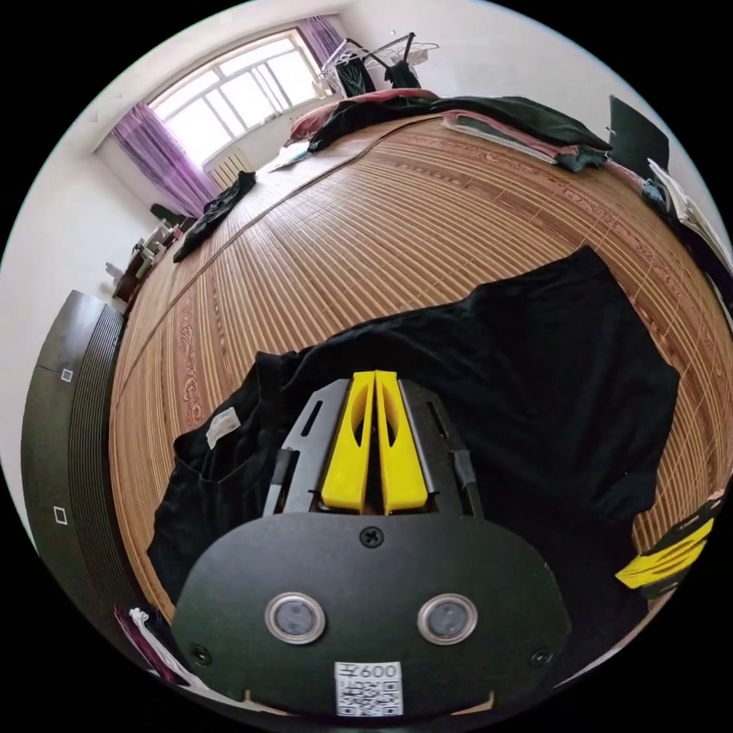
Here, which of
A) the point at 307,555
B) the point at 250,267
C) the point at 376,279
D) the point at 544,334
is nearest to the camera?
the point at 307,555

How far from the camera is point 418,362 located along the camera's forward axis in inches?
8.41

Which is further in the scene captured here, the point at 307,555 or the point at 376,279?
the point at 376,279

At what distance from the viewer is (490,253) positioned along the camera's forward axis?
23.9 cm

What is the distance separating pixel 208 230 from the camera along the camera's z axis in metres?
0.593

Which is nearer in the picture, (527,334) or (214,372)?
(527,334)

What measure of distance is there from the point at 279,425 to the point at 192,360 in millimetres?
303

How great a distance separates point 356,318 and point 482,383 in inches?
6.44

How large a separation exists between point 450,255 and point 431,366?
0.544 ft

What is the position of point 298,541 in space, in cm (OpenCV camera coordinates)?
(-1.9, 4.3, 4.3)

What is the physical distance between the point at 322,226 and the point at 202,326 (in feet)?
1.072

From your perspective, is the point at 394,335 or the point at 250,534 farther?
the point at 394,335

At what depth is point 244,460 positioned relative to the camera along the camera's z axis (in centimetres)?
23.3

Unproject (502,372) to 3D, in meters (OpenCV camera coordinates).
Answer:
(0.127, -0.002, 0.189)

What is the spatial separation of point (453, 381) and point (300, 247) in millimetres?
351

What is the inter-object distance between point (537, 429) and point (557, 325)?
0.401ft

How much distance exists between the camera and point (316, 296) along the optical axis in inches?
11.54

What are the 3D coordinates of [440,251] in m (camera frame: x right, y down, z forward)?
(0.094, -0.169, 0.261)

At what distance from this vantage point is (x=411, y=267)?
264 millimetres

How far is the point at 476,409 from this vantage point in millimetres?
187

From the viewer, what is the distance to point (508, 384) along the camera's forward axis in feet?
0.606

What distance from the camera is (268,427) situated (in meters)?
0.231

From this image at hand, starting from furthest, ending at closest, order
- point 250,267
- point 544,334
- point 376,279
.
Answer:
point 250,267 > point 376,279 > point 544,334
